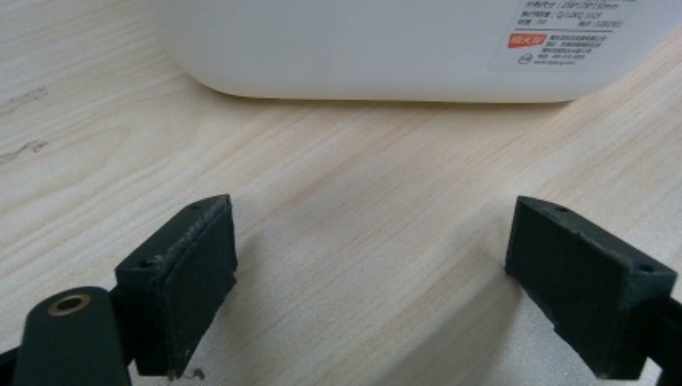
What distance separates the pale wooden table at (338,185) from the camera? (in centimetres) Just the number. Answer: 15.0
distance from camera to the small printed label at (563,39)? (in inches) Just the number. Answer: 4.9
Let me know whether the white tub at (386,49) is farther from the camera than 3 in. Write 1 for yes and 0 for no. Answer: 1
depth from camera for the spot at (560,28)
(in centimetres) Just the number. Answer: 11.9
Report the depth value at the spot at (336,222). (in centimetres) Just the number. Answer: 14.2
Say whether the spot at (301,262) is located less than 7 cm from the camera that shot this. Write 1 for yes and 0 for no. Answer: 0
